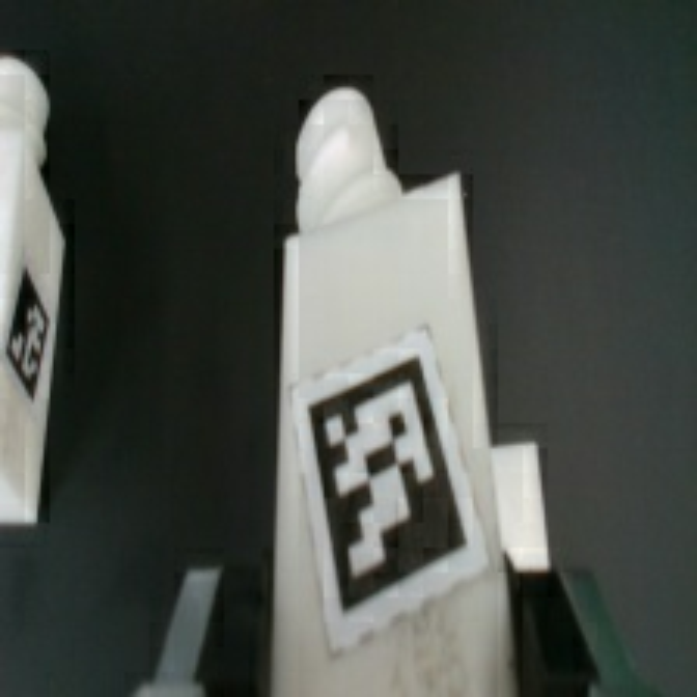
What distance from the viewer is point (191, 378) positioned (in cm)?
19.1

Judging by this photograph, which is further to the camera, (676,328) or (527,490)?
(676,328)

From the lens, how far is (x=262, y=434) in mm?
191

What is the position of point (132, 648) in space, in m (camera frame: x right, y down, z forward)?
(-0.078, 0.061, 0.175)

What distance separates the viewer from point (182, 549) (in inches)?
7.15

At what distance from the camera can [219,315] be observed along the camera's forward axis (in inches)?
7.72

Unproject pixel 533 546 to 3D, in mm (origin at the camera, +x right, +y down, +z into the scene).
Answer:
(60, 38, 165)

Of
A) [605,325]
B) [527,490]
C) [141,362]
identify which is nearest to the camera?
[527,490]

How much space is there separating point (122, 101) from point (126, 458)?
0.09 m

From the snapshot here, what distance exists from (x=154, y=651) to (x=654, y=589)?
0.19 metres

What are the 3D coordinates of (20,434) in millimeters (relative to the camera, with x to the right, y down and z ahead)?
(-110, 17, 162)

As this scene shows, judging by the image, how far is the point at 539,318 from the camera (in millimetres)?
209

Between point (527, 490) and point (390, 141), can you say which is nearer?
point (527, 490)

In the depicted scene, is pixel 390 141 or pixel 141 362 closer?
pixel 141 362

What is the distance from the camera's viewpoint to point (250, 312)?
0.647 ft

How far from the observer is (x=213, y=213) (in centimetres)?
20.2

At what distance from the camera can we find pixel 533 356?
0.21 metres

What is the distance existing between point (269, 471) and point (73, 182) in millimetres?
103

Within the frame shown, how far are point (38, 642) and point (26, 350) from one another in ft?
0.19

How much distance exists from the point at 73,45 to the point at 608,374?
239 mm

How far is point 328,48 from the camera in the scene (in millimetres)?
219

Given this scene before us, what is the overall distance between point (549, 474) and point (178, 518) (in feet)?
0.47

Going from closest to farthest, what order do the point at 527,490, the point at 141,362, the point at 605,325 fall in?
the point at 527,490, the point at 141,362, the point at 605,325
